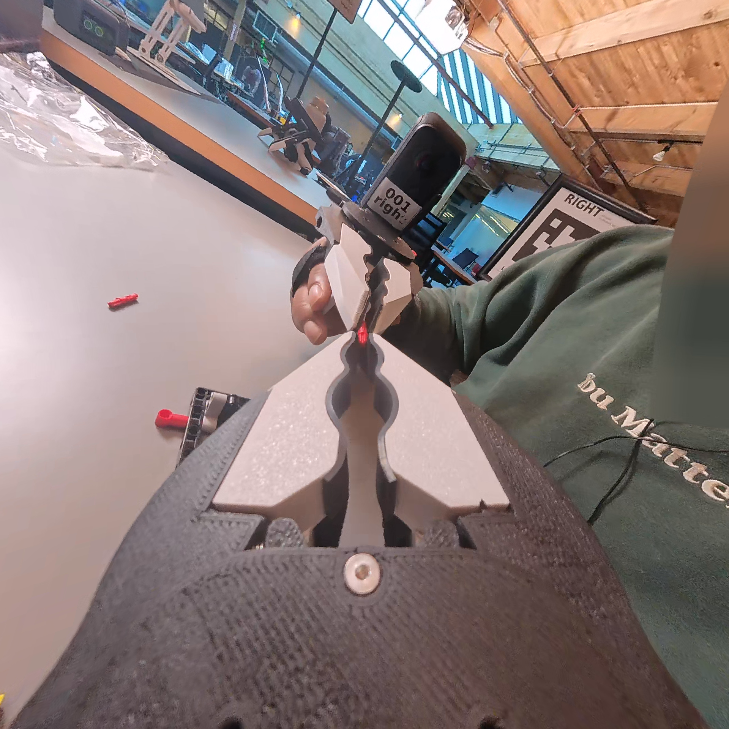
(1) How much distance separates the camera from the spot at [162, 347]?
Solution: Looks like 219 mm.
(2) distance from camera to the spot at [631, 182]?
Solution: Close to 4445 mm.
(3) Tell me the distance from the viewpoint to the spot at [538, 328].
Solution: I'd say 349 mm.
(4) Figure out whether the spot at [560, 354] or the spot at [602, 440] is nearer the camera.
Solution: The nearer one is the spot at [602, 440].
